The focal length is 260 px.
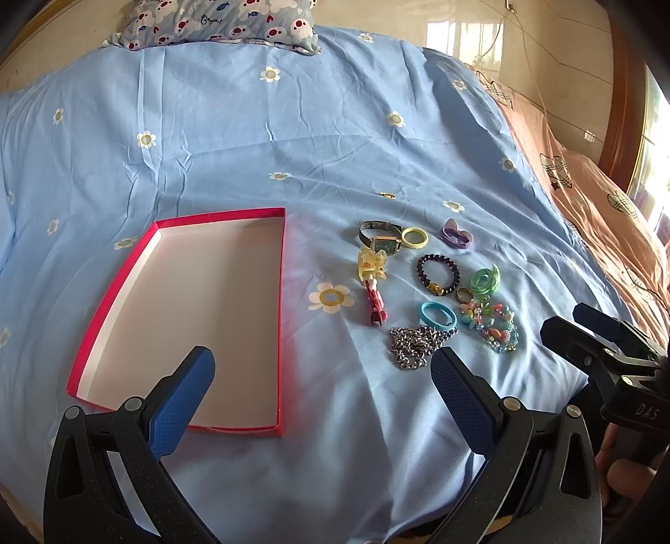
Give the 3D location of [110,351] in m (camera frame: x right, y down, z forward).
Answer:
(-0.226, 0.081, 0.197)

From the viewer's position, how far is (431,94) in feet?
1.871

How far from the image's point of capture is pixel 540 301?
0.252 metres

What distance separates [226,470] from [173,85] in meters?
0.692

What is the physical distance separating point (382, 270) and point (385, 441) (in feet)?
0.614

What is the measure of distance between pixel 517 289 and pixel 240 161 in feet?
1.797

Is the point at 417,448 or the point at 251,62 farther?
the point at 251,62

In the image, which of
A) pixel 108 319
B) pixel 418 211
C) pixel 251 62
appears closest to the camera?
pixel 108 319

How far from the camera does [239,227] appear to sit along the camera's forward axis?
356 millimetres

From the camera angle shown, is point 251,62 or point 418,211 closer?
point 418,211

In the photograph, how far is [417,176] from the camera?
0.516 m

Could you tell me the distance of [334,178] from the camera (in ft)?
1.546

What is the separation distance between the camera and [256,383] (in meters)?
0.189

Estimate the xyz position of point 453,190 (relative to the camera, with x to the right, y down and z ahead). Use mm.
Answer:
(295, -191, 508)

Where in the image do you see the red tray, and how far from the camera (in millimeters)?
(230, 318), 241 millimeters

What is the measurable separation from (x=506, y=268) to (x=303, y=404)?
1.057 feet

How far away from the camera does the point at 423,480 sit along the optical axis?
0.127 meters

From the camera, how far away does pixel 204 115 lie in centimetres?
45.6
